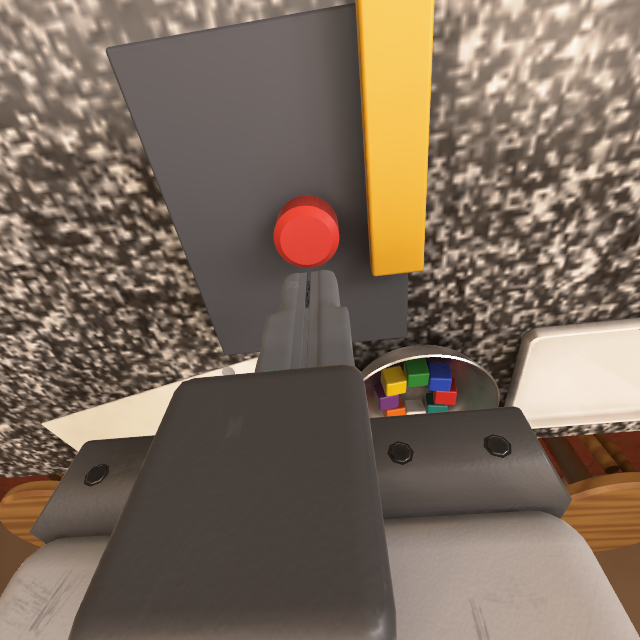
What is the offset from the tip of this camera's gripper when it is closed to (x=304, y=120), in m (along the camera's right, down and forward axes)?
(-0.005, -0.091, 0.018)

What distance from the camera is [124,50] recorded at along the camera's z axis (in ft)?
0.525

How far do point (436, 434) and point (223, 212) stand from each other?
0.179 metres

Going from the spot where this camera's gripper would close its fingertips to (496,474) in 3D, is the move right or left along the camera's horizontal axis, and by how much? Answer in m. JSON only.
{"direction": "right", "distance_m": 0.034}

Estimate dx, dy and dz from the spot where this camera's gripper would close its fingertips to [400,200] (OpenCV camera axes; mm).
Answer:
(45, -52, 23)

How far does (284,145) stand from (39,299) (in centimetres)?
23.5

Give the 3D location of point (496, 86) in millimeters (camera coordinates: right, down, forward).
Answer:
(97, -128, 192)

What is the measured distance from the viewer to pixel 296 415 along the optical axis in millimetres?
49

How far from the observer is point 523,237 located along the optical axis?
24.4 cm

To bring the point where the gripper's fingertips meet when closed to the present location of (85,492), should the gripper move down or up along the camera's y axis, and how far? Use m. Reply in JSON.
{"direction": "down", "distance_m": 0.043}

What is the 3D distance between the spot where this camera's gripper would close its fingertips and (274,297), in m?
0.085

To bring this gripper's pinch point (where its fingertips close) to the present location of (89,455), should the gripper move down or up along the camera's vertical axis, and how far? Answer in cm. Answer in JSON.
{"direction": "down", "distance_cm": 3.9}

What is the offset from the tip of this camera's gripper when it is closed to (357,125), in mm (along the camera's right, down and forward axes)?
(22, -89, 19)

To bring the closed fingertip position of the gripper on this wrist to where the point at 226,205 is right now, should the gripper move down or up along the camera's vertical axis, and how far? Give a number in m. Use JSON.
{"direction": "up", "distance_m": 0.056}

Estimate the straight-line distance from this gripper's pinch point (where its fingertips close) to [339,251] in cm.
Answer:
7.0

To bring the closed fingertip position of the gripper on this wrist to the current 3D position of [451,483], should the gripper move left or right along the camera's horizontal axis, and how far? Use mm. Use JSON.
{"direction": "right", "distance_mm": 26}

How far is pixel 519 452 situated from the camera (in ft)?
0.207

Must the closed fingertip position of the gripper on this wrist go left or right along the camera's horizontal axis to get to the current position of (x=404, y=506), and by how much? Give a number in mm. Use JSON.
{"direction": "right", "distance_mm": 17}

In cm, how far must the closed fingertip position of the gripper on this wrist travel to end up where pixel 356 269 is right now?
7.6

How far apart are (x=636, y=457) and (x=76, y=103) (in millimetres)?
2773
